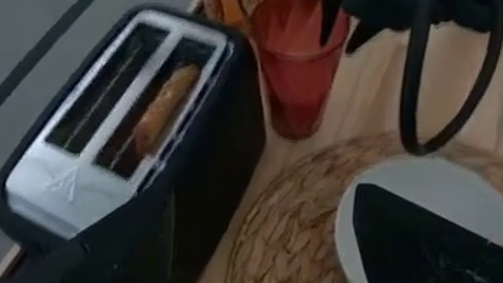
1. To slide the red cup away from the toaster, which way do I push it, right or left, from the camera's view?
right
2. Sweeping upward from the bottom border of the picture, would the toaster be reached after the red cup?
no
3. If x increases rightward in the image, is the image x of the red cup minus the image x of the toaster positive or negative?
positive
